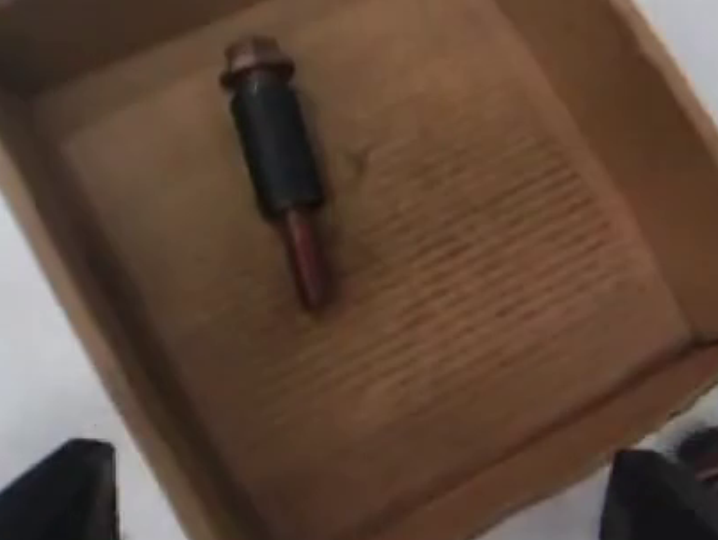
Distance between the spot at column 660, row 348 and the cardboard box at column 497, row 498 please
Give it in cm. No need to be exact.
around 7 cm
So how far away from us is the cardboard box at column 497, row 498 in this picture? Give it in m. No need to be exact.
around 0.20 m
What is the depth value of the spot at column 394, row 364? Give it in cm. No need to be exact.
around 23 cm
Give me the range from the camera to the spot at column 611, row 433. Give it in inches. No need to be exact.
around 8 in
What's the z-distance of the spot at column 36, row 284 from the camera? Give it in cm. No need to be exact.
around 23 cm
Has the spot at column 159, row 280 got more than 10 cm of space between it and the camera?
yep
